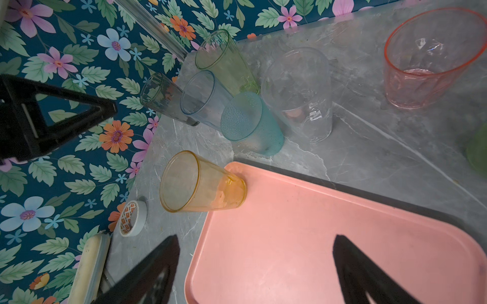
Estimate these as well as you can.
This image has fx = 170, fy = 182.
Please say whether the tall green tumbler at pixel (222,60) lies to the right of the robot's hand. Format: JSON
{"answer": false}

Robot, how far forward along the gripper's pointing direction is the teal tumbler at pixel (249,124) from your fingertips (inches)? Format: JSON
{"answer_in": 6.9}

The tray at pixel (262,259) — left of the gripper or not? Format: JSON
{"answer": false}

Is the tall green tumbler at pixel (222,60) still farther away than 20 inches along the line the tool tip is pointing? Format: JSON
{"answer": false}

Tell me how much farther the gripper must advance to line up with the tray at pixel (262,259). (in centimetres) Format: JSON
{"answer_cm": 11.7}

